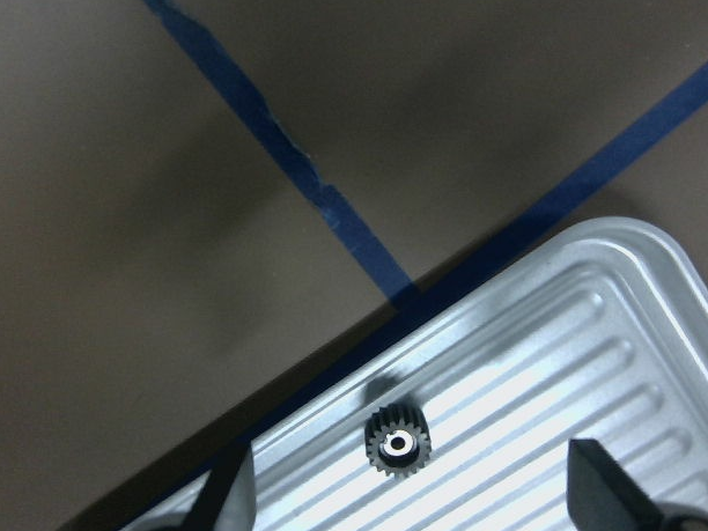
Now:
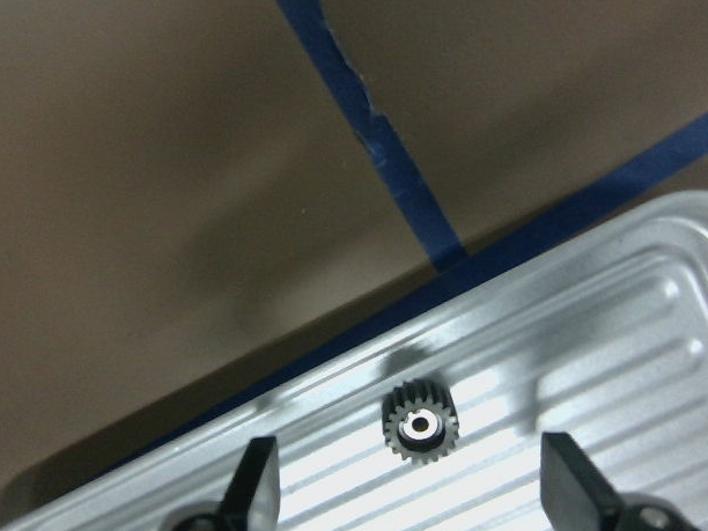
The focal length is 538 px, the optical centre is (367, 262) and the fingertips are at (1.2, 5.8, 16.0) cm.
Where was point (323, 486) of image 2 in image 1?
[323, 506]
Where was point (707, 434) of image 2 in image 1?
[648, 418]
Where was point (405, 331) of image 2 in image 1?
[378, 363]
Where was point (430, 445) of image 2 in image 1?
[408, 460]
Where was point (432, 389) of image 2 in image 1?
[404, 411]
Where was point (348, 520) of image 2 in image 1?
out of view
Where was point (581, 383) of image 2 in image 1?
[532, 389]
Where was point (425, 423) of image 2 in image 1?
[402, 442]
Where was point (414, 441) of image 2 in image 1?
[394, 457]
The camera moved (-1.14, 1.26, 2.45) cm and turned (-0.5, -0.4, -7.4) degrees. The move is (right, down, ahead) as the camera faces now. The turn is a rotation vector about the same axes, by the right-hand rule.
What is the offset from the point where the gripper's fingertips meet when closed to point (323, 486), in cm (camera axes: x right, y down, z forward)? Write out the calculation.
In image 1: (323, 506)
Lens distortion: small
Without the rotation = (323, 506) rotated by (0.5, 0.4, 7.4) degrees = (296, 493)
Shift in x = 296 − 323 = -27 px
Pixels from centre = 296 − 367 = -71 px
Depth = (focal length × move right − pixels from centre × move ahead) ÷ shift = (538 × (-1.14) − (-71) × 2.45) ÷ (-27) = (-613.32 − (-173.95)) ÷ (-27) = -439.37 ÷ (-27) = 16.3 cm
Right of the camera = (x − centre x) × depth ÷ focal length = (323 − 367) × 16.3 ÷ 538 = -1.3 cm
Down from the camera = (y − centre y) × depth ÷ focal length = (486 − 262) × 16.3 ÷ 538 = 6.8 cm
From the fingertips = (right, down, depth) − fingertips = (-1.3, 6.8, 16.3) − (1.2, 5.8, 16.0) = (-2.5, 1.0, 0.3) cm
Would closing now pinch that exact spot? maybe
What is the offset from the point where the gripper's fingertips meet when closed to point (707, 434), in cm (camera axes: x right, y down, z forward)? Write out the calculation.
In image 1: (648, 418)
Lens distortion: small
Without the rotation = (648, 418) rotated by (0.5, 0.4, 7.4) degrees = (630, 449)
Shift in x = 630 − 707 = -77 px
Pixels from centre = 630 − 367 = 263 px
Depth = (focal length × move right − pixels from centre × move ahead) ÷ shift = (538 × (-1.14) − 263 × 2.45) ÷ (-77) = (-613.32 − 644.35) ÷ (-77) = -1257.67 ÷ (-77) = 16.3 cm
Right of the camera = (x − centre x) × depth ÷ focal length = (707 − 367) × 16.3 ÷ 538 = 10.3 cm
Down from the camera = (y − centre y) × depth ÷ focal length = (434 − 262) × 16.3 ÷ 538 = 5.2 cm
From the fingertips = (right, down, depth) − fingertips = (10.3, 5.2, 16.3) − (1.2, 5.8, 16.0) = (9.1, -0.6, 0.3) cm
Would closing now pinch that exact spot? no
